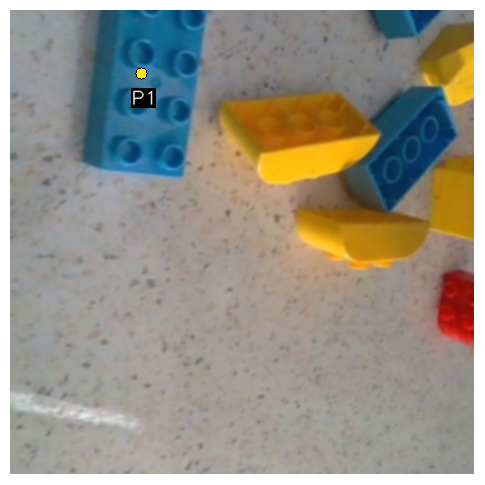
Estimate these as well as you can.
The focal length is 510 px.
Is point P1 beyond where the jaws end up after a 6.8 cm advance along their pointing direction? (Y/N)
Y

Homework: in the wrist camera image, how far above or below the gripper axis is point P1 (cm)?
up 3.8

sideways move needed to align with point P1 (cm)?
left 3.6

